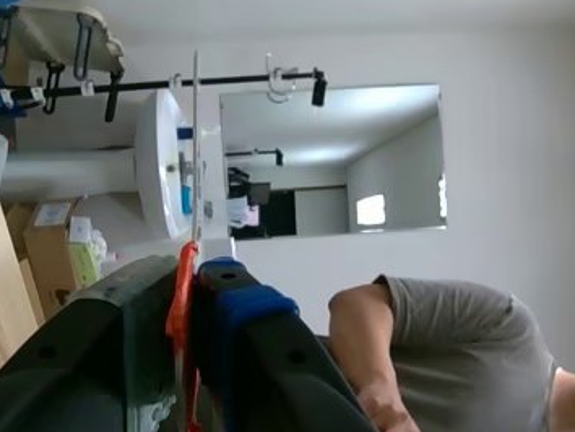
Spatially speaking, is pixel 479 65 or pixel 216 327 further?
pixel 479 65

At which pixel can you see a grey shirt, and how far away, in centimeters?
(453, 348), 103.6 centimeters

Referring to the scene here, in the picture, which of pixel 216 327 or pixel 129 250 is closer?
pixel 216 327

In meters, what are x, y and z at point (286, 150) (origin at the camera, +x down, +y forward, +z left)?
(-0.282, 2.791, 0.007)

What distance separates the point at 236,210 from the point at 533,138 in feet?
3.802

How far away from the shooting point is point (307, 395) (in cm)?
7.9

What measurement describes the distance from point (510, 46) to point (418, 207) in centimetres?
68.8

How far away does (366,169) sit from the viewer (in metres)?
2.683

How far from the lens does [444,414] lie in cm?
101.3

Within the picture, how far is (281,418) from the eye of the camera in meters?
0.079

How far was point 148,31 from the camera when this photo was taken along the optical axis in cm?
227.8

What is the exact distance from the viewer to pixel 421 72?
2.460 meters

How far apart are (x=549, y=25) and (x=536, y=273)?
3.045 ft

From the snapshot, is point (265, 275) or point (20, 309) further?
point (265, 275)

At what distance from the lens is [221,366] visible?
0.101 metres

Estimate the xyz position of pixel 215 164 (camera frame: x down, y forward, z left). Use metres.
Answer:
(-0.194, 2.456, 0.280)

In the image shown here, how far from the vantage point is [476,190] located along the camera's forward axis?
2465 millimetres

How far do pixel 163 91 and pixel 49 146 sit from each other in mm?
525
